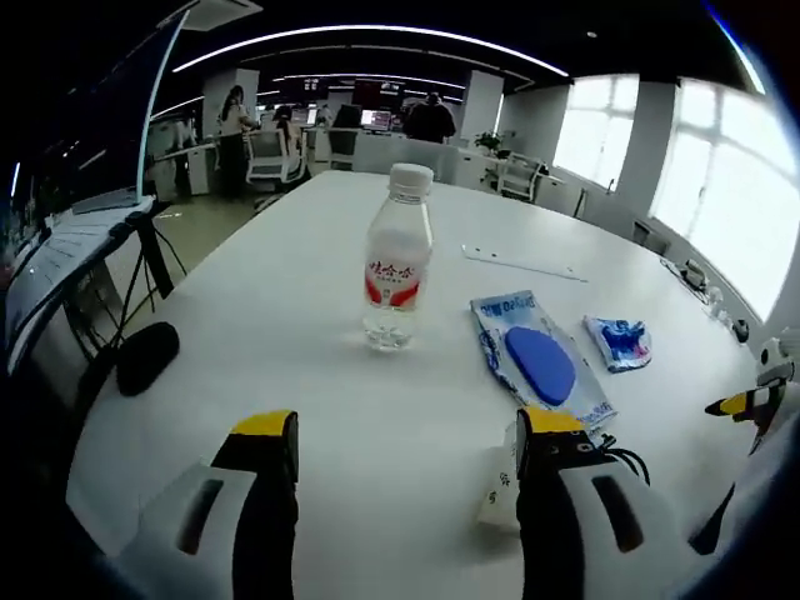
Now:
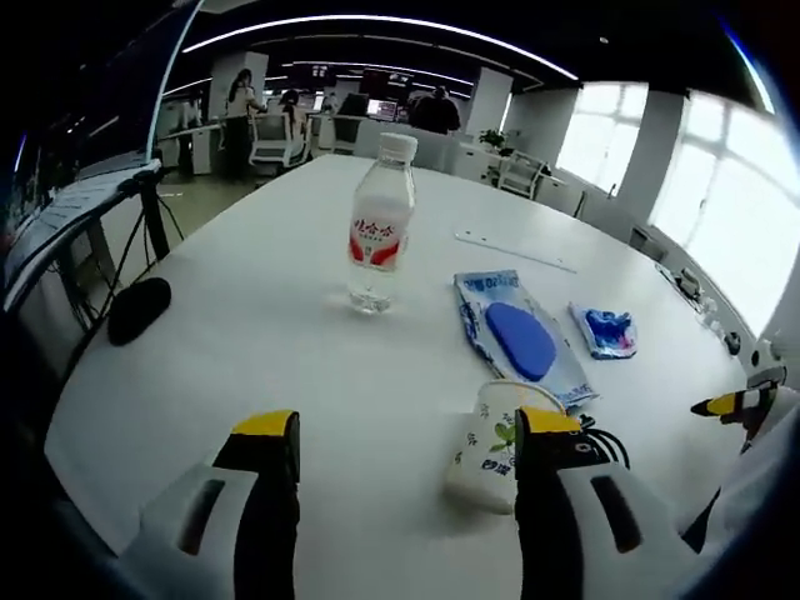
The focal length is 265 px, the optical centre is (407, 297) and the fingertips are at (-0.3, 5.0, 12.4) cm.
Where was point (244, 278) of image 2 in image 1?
[253, 317]
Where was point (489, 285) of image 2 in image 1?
[506, 309]
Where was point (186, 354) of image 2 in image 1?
[198, 401]
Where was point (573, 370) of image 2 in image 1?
[592, 389]
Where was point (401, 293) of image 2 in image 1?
[420, 327]
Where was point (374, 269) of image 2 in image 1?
[393, 310]
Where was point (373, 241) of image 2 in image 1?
[391, 283]
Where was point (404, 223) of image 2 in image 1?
[424, 262]
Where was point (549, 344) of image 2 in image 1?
[568, 364]
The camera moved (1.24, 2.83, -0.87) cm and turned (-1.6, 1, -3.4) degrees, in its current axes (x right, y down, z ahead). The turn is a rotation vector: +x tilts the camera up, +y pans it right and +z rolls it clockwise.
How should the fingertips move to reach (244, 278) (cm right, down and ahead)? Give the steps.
Match in image 1: (253, 317)
Lens distortion: too large to triangulate
Depth ≈ 27.5 cm
Right of the camera ≈ -19.7 cm
Down from the camera ≈ -2.3 cm
From the fingertips = (right, down, depth) − fingertips = (-19.7, -2.3, 27.5) − (-0.3, 5.0, 12.4) = (-19.4, -7.3, 15.1) cm
Is that point where the fingertips would close? no
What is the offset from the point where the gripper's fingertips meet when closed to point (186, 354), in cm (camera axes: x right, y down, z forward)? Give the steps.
Match in image 1: (198, 401)
Lens distortion: too large to triangulate
Depth ≈ 17.9 cm
Right of the camera ≈ -20.7 cm
Down from the camera ≈ 5.3 cm
From the fingertips = (right, down, depth) − fingertips = (-20.7, 5.3, 17.9) − (-0.3, 5.0, 12.4) = (-20.4, 0.3, 5.5) cm
Is that point where the fingertips would close? no
